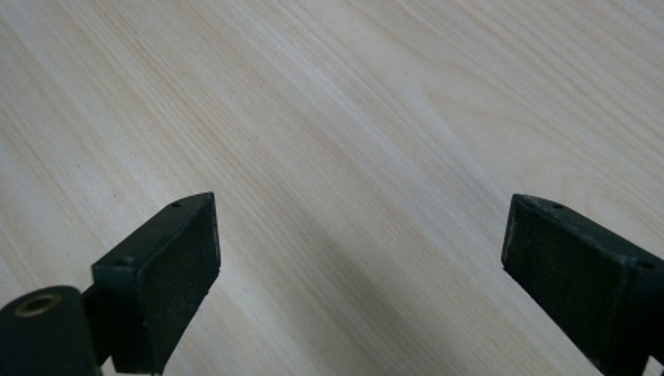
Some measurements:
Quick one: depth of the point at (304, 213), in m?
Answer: 0.155 m
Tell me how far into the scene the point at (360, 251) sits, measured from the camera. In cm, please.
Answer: 15.1 cm
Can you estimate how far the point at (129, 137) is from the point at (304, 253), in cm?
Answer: 10.2 cm
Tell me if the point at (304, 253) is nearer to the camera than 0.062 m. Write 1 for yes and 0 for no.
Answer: 0
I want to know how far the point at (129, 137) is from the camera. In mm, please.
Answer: 164 mm
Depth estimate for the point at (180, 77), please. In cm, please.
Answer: 17.3 cm
